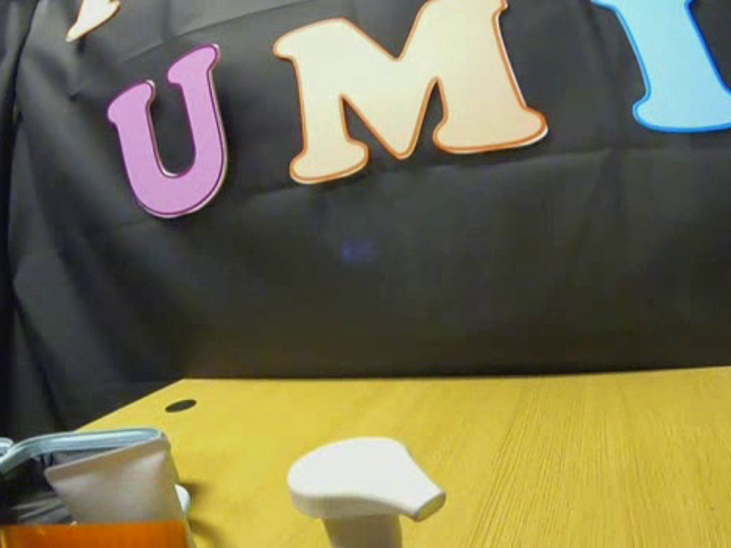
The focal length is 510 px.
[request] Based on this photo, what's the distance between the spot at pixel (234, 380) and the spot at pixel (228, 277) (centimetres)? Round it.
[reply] 22 centimetres
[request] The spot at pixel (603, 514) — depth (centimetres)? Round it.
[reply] 31 centimetres
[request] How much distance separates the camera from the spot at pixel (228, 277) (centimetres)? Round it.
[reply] 81 centimetres
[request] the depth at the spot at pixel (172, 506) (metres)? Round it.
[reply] 0.20 metres
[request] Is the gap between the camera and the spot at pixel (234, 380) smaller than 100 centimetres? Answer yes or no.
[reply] yes
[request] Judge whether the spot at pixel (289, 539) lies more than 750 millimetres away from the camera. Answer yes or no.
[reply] no
